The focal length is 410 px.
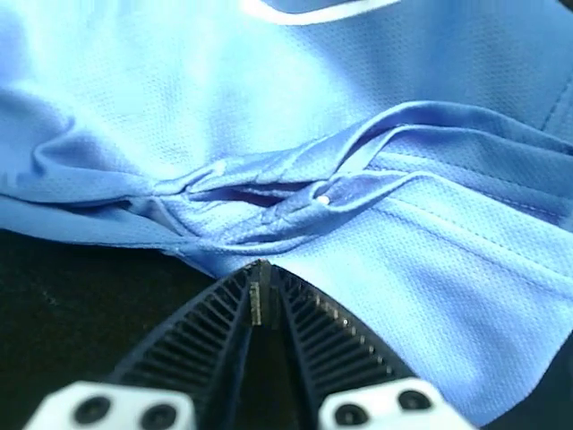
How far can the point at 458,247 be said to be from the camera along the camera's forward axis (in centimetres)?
13.5

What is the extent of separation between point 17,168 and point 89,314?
0.196 feet

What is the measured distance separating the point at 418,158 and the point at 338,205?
3.1cm

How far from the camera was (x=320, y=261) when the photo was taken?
0.140 meters

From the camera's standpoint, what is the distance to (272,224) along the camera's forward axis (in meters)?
0.134

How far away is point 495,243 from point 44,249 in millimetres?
157

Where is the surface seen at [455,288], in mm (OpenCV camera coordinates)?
(58, 26, 137)

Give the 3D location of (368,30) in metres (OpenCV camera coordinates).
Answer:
(0.028, -0.059, 0.134)

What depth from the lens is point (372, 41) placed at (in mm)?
135

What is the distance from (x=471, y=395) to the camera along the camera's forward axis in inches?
5.51

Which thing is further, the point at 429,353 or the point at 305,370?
the point at 429,353

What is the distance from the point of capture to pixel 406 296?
0.460 feet

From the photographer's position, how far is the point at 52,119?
0.133 meters

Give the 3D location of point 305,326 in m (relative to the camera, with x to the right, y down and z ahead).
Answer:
(0.006, 0.029, 0.102)

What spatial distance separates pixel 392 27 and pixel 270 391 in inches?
5.65

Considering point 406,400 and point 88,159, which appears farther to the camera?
point 88,159

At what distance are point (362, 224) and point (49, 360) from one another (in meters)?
0.135

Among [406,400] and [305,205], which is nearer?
[406,400]

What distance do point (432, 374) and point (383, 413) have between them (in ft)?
0.251

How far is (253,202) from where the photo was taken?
0.139 meters

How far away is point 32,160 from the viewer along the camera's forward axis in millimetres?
135
